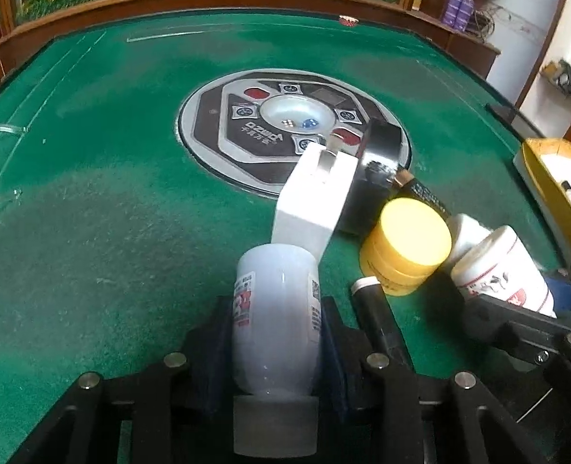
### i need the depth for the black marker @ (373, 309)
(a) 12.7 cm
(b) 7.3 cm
(a)

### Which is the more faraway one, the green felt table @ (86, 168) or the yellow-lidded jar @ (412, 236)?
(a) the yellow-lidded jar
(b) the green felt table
(b)

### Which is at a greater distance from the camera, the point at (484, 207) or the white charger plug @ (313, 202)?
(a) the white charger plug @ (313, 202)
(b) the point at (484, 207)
(b)

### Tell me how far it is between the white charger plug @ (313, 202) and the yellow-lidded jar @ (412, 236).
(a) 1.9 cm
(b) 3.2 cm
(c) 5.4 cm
(c)

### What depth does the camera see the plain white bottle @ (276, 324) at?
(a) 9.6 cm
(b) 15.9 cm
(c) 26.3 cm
(a)

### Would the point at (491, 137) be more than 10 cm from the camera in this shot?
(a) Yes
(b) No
(a)

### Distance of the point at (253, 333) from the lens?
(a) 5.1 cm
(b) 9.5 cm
(b)

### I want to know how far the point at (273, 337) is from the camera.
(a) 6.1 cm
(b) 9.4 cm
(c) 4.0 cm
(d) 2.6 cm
(b)

